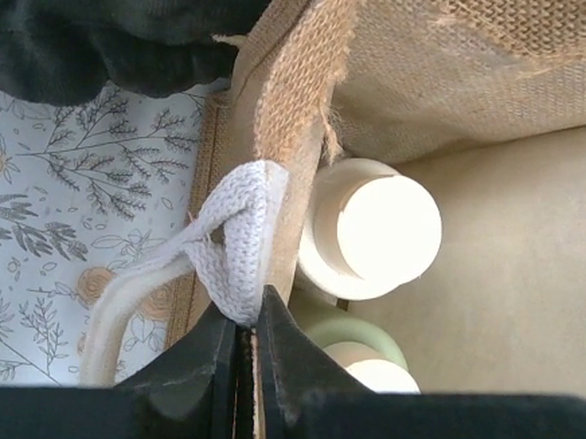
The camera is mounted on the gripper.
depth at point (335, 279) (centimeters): 23.9
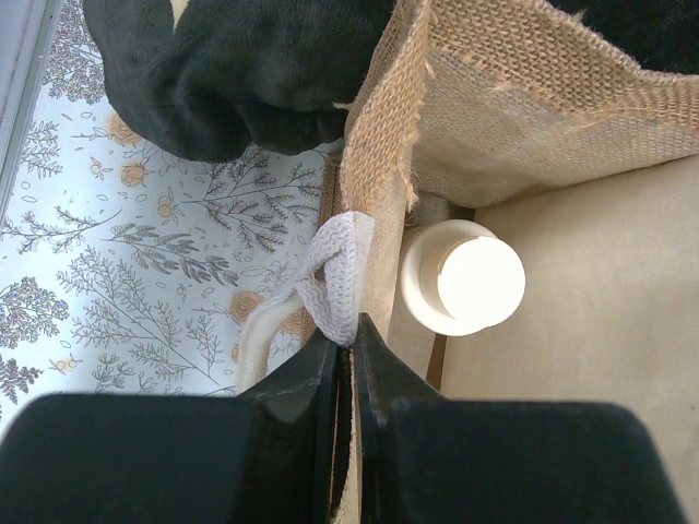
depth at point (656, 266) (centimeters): 19.2
